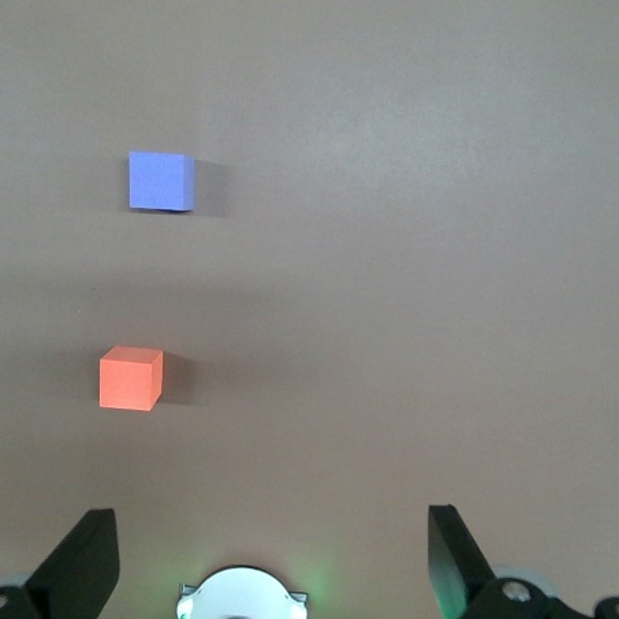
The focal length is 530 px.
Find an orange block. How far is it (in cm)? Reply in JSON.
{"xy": [130, 372], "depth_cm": 62.6}
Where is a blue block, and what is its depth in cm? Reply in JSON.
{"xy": [160, 176], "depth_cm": 57.2}
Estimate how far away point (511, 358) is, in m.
0.687
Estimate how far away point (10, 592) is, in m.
0.107
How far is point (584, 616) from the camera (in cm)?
10.3
